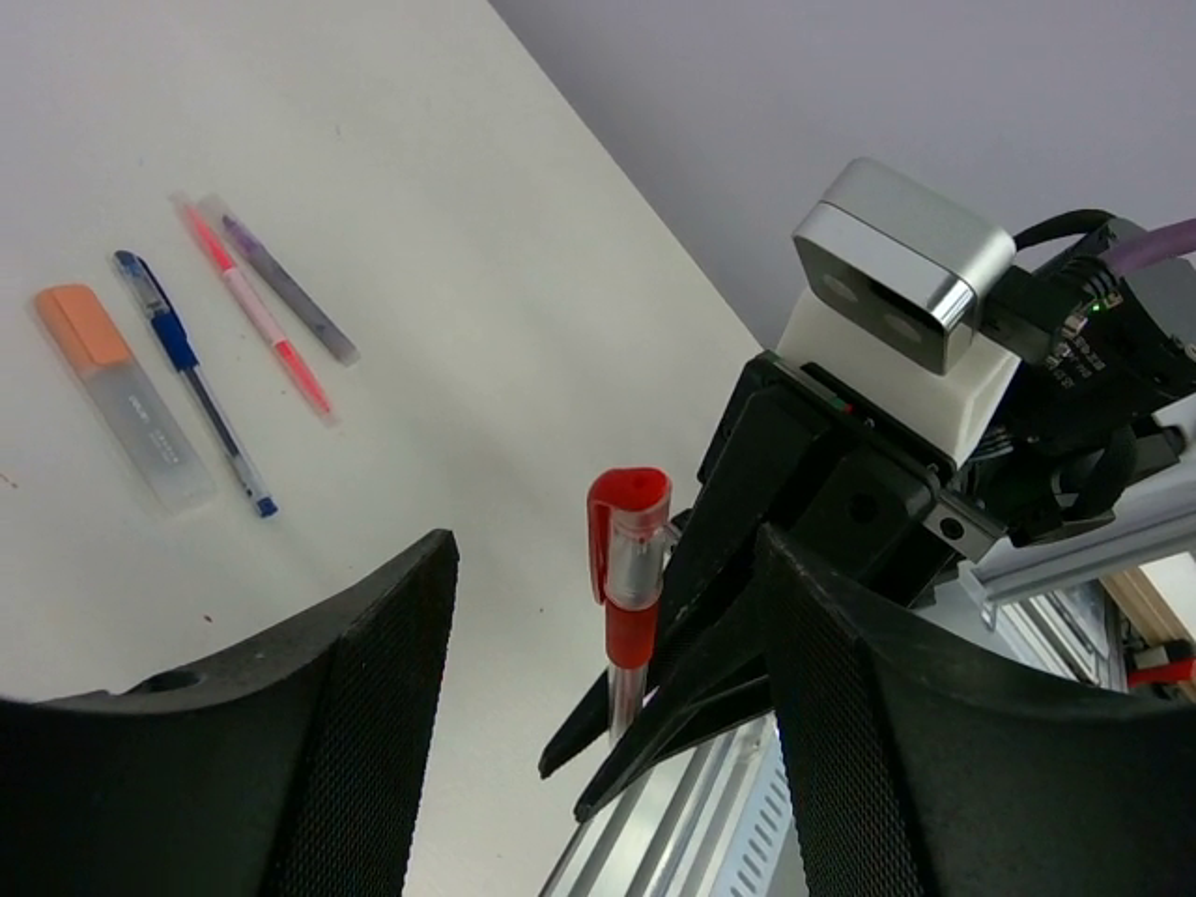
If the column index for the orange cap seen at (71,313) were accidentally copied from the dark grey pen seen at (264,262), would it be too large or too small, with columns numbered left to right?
too large
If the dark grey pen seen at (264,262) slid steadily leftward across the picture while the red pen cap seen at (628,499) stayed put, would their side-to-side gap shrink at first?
no
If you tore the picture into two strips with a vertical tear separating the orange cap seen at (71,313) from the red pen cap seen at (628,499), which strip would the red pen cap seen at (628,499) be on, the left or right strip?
right
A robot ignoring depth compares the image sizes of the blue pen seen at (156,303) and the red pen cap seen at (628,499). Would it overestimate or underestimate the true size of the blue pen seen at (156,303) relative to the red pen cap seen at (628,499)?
underestimate
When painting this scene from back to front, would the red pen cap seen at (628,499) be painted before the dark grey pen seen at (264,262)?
no
